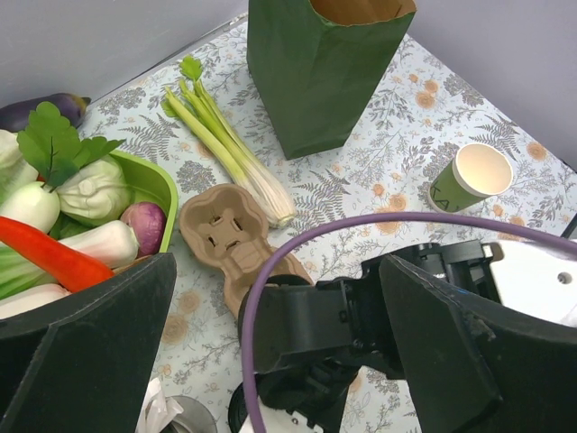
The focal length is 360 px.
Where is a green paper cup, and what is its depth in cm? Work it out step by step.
Pixel: (480, 173)
Opposite edges: (457, 152), (477, 202)
Size in the image = √((477 - 457)² + (202 - 152)²) = 54 px
True size ≈ 8.0 cm
Distance = focal length × true size / size in the image = 360 × 8.0 / 54 = 53.3 cm
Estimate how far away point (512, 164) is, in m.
0.662
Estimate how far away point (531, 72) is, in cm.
66.5
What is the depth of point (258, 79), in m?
0.606
